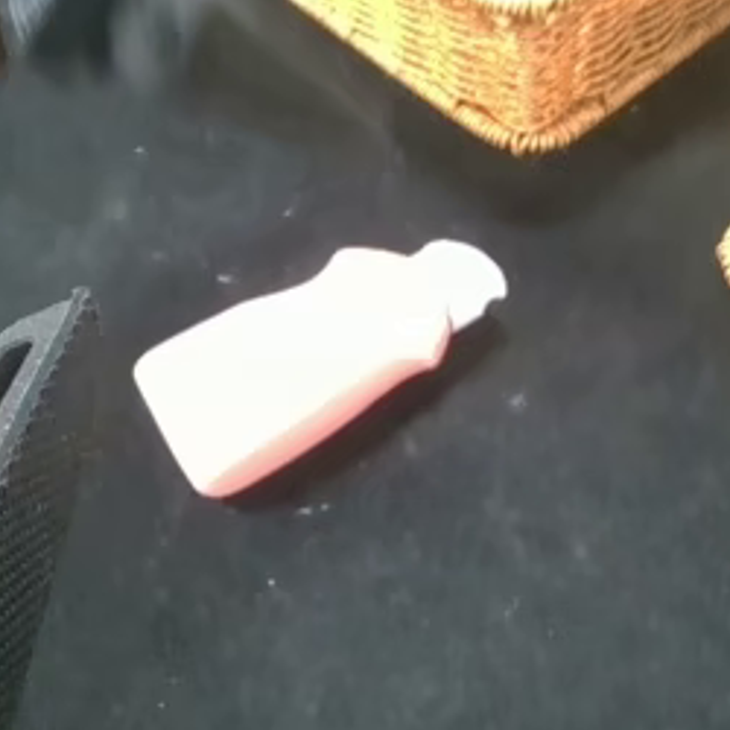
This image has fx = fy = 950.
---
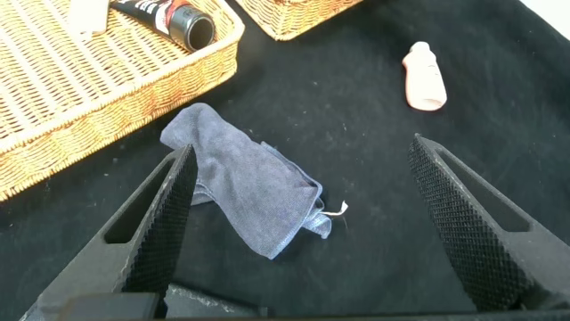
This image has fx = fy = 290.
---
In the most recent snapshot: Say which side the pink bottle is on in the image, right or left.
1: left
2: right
2
